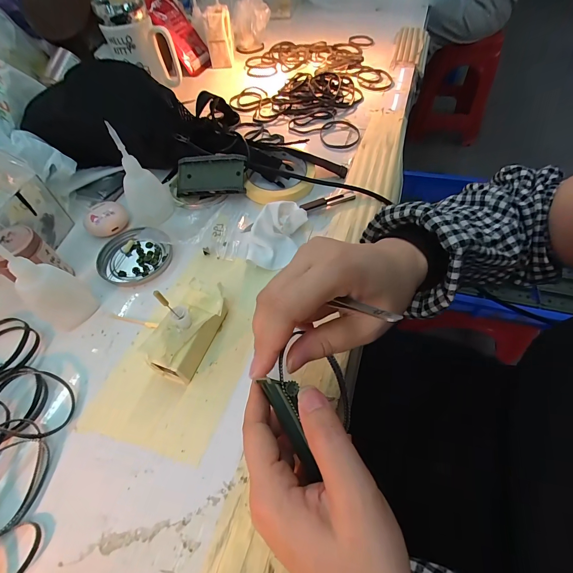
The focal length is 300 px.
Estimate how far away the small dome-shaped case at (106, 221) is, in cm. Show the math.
Edge pixels: (83, 220), (129, 220)
Real size ≈ 5.4 cm
Size in the image = 129 - 83 = 46 px
Depth = focal length × real size / size in the image = 300 × 5.4 / 46 = 35.2 cm
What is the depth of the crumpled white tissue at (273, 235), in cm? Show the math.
Edge pixels: (287, 201), (264, 269)
Real size ≈ 7.7 cm
Size in the image = √((287 - 264)² + (269 - 201)²) = 72 px
Depth = focal length × real size / size in the image = 300 × 7.7 / 72 = 32.1 cm
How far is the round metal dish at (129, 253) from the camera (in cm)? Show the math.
Edge pixels: (96, 258), (171, 258)
Real size ≈ 8.4 cm
Size in the image = 171 - 96 = 75 px
Depth = focal length × real size / size in the image = 300 × 8.4 / 75 = 33.6 cm
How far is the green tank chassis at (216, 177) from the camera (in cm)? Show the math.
Edge pixels: (176, 175), (244, 174)
Real size ≈ 8.4 cm
Size in the image = √((244 - 176)² + (175 - 174)²) = 68 px
Depth = focal length × real size / size in the image = 300 × 8.4 / 68 = 37.1 cm
